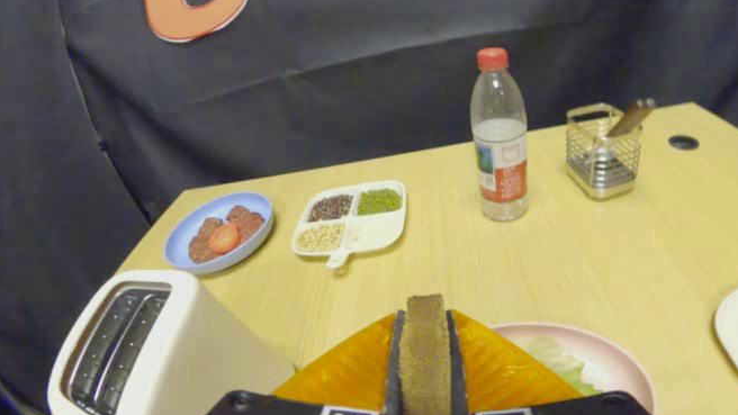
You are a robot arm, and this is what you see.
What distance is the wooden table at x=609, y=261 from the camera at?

32.3 centimeters

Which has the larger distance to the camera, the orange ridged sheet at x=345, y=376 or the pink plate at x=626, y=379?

the pink plate

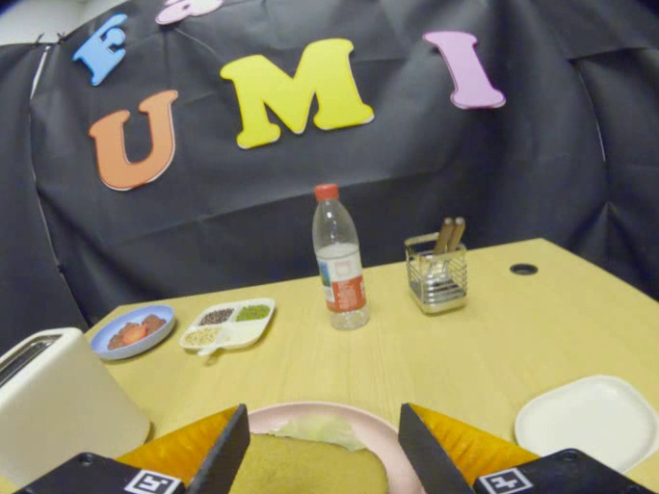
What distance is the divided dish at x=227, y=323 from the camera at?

50.0 centimeters

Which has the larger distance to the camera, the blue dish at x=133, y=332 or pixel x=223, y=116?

pixel x=223, y=116

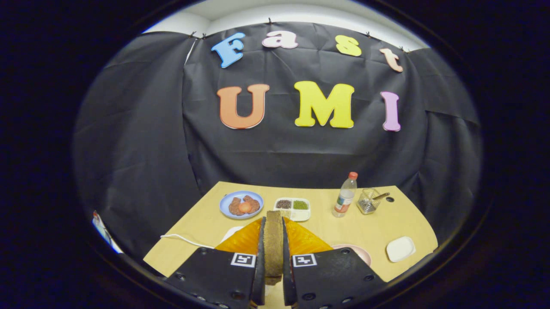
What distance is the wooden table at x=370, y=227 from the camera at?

39.2 centimeters

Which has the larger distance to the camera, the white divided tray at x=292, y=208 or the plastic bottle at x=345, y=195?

the white divided tray

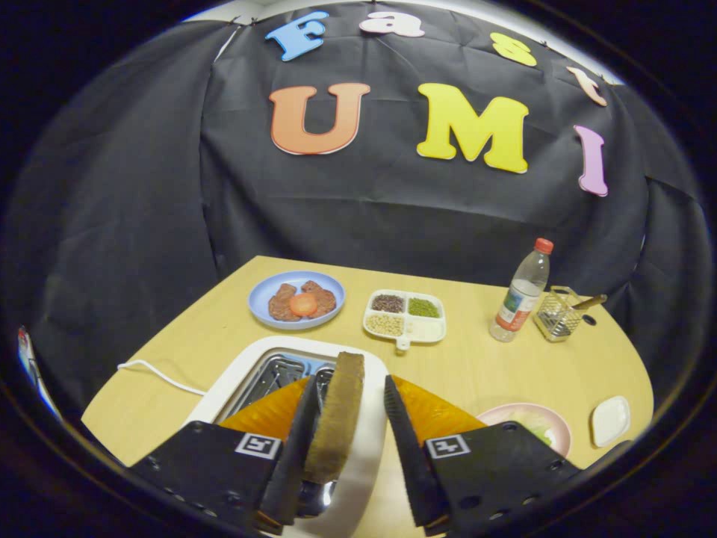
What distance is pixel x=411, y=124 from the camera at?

57.1 centimeters

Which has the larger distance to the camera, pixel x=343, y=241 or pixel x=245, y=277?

pixel x=343, y=241

